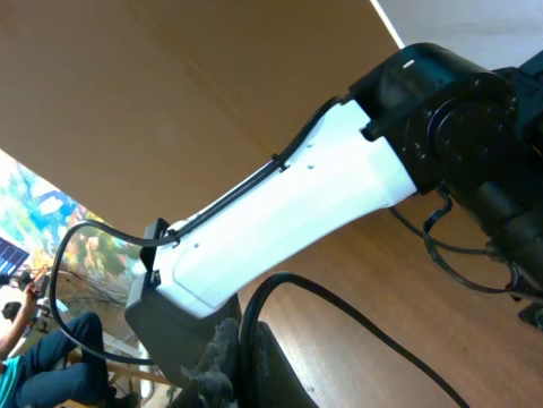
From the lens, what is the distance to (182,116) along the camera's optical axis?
0.83m

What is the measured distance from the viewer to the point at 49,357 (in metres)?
1.58

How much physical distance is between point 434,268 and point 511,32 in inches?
17.40

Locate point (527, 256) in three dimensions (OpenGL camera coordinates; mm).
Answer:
(160, -33, -238)

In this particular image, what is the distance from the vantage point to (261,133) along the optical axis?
3.018 feet

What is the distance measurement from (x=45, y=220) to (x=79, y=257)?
0.35 metres

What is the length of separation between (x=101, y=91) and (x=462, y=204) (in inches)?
29.21

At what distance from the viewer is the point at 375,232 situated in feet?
2.47

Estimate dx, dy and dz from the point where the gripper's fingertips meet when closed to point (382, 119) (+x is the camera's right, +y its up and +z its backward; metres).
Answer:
(0.066, 0.080, -0.107)

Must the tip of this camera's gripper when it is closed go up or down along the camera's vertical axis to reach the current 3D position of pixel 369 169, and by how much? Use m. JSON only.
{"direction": "up", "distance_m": 0.054}

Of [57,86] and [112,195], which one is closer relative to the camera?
[57,86]

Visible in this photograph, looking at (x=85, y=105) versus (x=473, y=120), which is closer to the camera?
(x=473, y=120)

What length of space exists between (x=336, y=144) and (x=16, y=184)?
243.8 centimetres

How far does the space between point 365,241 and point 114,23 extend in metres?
0.67

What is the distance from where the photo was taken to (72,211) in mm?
2274

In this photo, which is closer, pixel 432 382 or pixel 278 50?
pixel 432 382

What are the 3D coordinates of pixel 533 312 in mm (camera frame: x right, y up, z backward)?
(205, -85, -299)

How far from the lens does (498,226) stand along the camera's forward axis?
0.789 ft

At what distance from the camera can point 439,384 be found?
509 millimetres

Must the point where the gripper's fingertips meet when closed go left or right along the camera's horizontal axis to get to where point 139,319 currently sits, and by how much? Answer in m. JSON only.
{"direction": "left", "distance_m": 0.082}

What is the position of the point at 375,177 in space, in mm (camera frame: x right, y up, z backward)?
(57, 15, -209)

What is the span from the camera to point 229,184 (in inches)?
37.13

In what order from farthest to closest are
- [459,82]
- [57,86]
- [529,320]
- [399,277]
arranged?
1. [57,86]
2. [399,277]
3. [529,320]
4. [459,82]

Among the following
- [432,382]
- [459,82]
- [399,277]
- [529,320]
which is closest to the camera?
[459,82]

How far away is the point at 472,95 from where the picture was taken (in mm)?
190

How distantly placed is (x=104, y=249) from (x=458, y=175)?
2606 millimetres

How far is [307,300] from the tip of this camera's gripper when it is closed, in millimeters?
685
